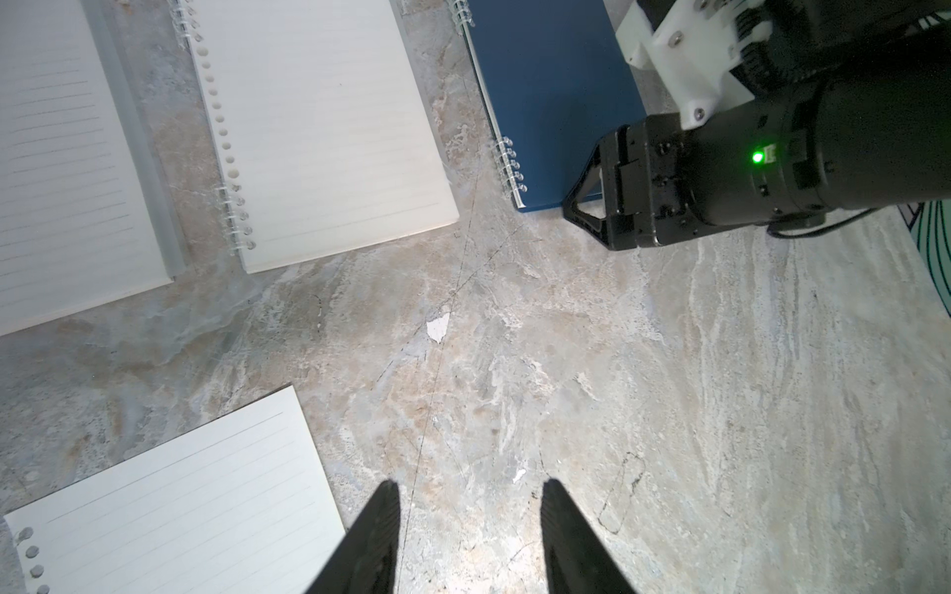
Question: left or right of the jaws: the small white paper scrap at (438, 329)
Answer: left

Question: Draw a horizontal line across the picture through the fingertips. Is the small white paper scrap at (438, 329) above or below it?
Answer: above

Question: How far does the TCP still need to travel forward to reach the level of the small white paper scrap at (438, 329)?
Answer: 6 inches

